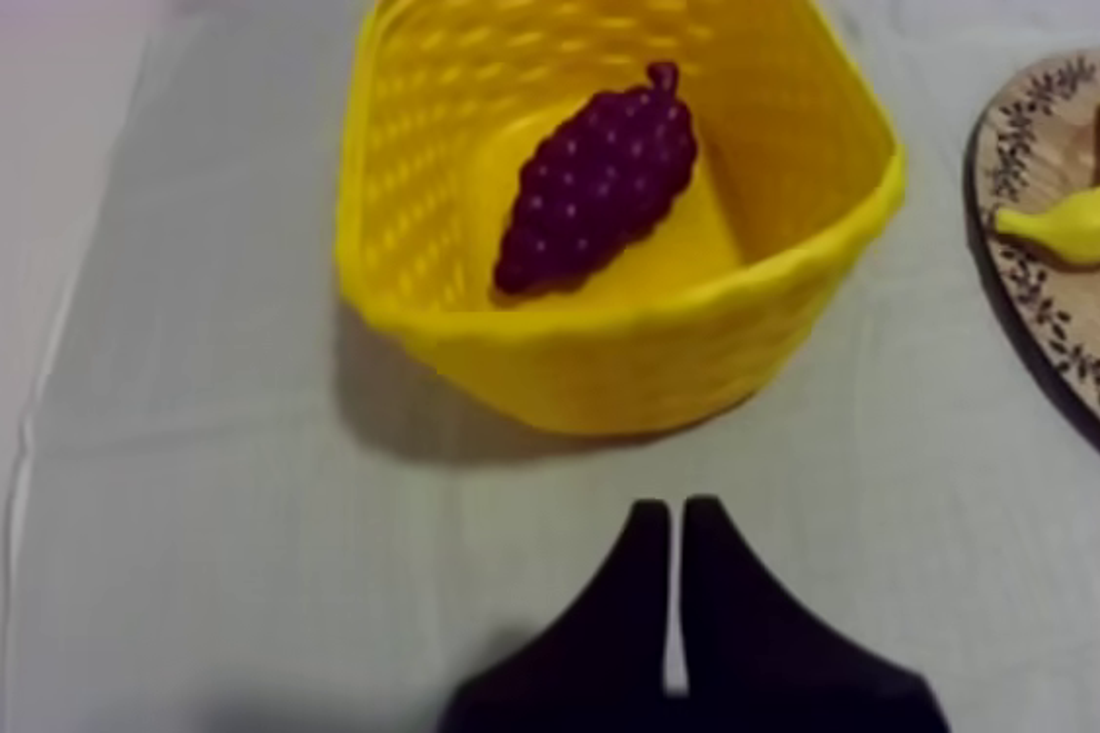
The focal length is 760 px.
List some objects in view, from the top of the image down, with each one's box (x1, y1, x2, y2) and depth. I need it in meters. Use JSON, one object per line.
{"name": "yellow plastic basket", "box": [335, 0, 905, 435], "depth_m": 0.311}
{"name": "dark red toy fruit", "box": [495, 62, 698, 294], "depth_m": 0.322}

